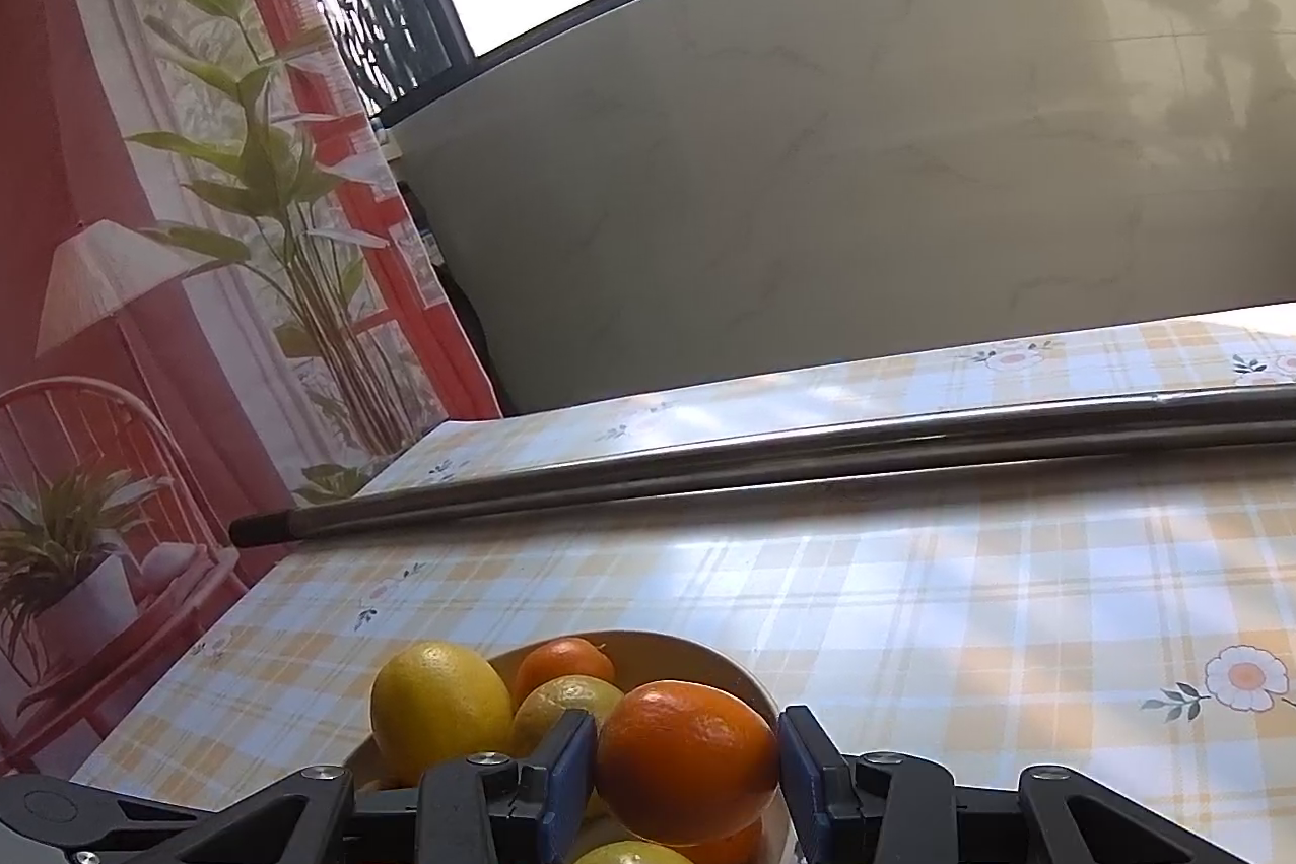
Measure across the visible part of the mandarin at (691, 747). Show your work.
True span: about 3.0 cm
Endpoints: (659, 842), (712, 687)
Span in pixels = sqrt((712 - 659)^2 + (842 - 687)^2) = 164 px
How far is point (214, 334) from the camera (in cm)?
84.4
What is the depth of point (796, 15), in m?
1.167
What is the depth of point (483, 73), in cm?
145.5
